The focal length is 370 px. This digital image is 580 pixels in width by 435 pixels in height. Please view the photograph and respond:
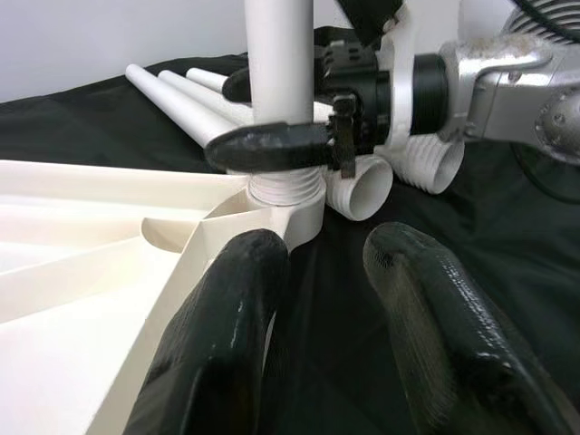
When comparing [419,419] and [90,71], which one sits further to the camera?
[90,71]

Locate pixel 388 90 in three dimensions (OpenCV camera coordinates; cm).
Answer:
(5.0, -6.8, 19.6)

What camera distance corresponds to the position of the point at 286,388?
5.96 inches

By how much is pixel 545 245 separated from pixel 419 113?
11.2 centimetres

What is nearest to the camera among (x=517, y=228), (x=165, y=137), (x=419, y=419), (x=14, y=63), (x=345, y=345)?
(x=419, y=419)

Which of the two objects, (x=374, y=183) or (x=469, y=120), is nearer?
(x=469, y=120)

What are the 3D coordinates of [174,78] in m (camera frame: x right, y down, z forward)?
(-0.163, -0.187, 0.487)

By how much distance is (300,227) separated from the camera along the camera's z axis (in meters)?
0.224

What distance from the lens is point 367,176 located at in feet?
0.834

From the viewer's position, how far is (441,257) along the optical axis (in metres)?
0.073

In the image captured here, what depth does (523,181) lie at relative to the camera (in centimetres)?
28.1

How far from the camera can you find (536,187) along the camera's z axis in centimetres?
27.6

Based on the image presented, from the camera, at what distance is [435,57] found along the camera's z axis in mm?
199

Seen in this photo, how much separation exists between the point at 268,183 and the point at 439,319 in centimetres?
16.6

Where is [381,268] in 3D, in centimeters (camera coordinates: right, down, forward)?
(2.1, 1.2, 8.9)

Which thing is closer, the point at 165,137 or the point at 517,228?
the point at 517,228

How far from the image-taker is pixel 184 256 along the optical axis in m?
0.188

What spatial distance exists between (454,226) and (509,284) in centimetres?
5.5

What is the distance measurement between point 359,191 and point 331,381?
139 mm

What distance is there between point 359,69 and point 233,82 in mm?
113

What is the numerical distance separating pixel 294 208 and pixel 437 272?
0.505ft

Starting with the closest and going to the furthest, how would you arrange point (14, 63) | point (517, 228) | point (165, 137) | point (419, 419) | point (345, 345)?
point (419, 419) < point (345, 345) < point (517, 228) < point (165, 137) < point (14, 63)

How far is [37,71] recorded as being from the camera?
48.3cm
